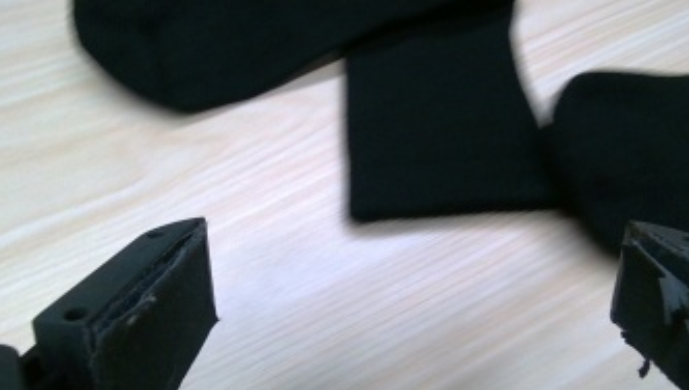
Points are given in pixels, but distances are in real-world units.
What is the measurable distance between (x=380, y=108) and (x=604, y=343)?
4.43 inches

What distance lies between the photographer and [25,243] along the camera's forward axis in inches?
6.10

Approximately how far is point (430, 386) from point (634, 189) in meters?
0.101

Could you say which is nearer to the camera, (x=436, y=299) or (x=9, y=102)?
(x=436, y=299)

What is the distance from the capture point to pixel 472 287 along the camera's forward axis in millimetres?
139

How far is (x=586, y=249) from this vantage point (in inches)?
5.67

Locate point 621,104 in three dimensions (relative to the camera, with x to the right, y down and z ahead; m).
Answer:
(0.112, -0.037, 0.177)

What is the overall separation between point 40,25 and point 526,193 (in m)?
0.223

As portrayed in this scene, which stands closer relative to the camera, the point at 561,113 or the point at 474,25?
the point at 561,113

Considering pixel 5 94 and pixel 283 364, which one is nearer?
pixel 283 364

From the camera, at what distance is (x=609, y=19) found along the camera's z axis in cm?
20.6

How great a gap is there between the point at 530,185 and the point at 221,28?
14.6 centimetres

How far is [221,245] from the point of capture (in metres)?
0.151

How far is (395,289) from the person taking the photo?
14.0cm

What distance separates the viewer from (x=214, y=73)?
0.190 meters

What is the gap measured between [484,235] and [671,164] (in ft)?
0.258

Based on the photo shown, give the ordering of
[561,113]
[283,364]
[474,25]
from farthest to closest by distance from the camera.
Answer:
[474,25] > [561,113] > [283,364]

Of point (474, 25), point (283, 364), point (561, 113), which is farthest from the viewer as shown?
point (474, 25)

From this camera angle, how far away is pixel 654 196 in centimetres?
15.2

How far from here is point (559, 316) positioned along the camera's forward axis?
0.435ft

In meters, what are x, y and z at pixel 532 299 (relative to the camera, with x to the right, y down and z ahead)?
(0.059, 0.033, 0.136)

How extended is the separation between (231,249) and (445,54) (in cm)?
11.9

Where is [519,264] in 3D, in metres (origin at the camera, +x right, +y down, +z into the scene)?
(0.057, 0.023, 0.143)
